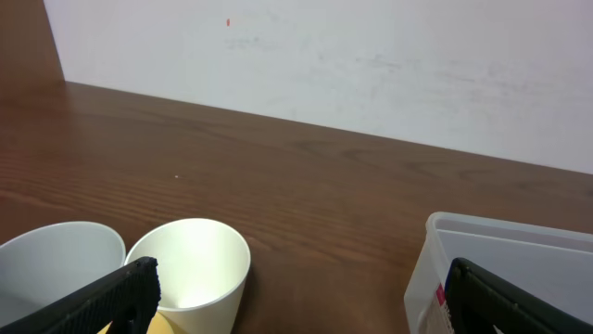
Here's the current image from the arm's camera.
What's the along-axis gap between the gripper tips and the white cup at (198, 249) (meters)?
0.115
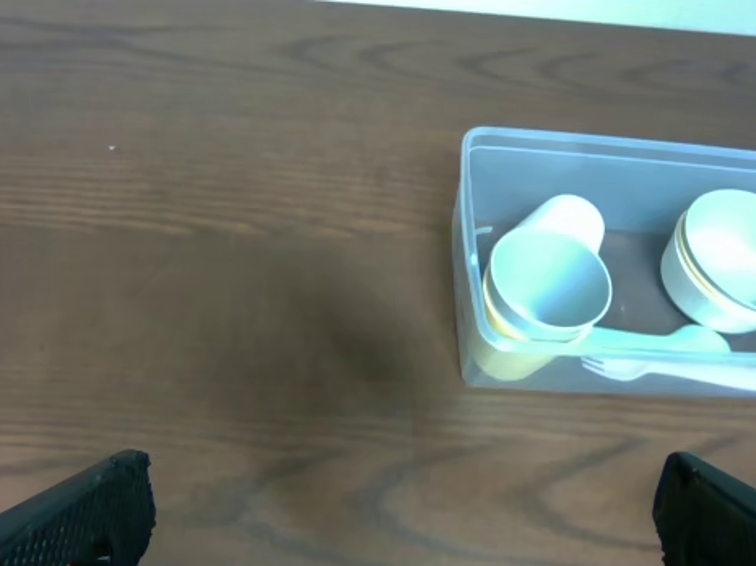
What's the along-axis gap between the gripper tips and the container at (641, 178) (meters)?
0.363
